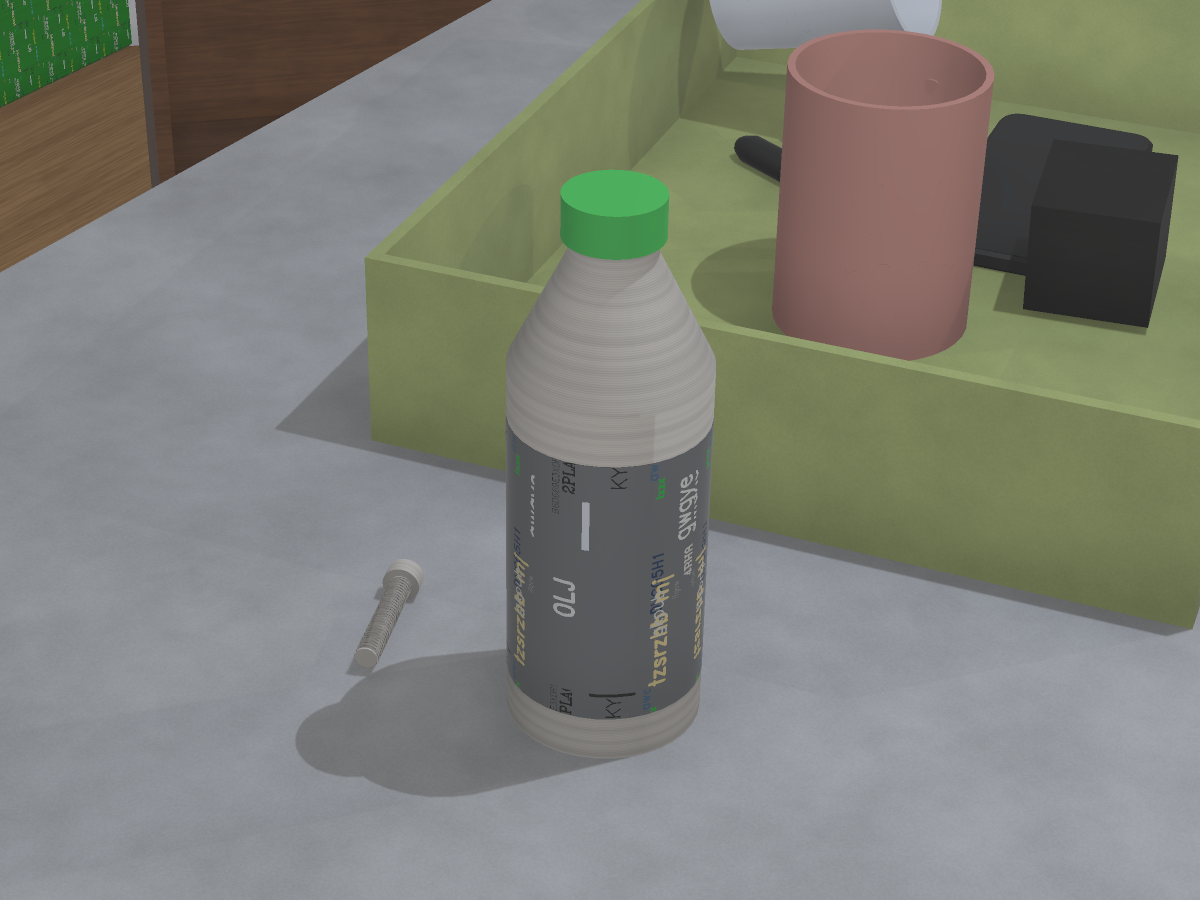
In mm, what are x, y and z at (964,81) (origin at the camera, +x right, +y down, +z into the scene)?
(141, -143, 932)

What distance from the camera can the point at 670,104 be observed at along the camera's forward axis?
111.2cm

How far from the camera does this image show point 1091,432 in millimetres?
769

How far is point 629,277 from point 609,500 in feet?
0.211

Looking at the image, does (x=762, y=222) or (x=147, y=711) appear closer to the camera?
(x=147, y=711)

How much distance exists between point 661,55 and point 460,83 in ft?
0.412

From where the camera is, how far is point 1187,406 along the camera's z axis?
90.9 cm

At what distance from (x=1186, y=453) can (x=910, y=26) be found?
14.70 inches

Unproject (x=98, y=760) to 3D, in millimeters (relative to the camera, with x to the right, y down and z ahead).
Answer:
(-151, 93, 723)

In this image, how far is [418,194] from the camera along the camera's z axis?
1.060 m

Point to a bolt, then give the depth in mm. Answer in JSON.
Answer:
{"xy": [389, 609], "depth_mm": 776}

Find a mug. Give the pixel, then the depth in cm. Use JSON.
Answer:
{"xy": [880, 191], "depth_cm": 89.5}

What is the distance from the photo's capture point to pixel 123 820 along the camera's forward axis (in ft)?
2.297

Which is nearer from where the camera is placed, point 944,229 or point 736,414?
point 736,414

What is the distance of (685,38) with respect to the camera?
1112 mm

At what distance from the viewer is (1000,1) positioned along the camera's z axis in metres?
1.128

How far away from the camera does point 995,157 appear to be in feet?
3.535

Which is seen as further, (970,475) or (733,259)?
(733,259)

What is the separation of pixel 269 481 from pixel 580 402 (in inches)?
8.82
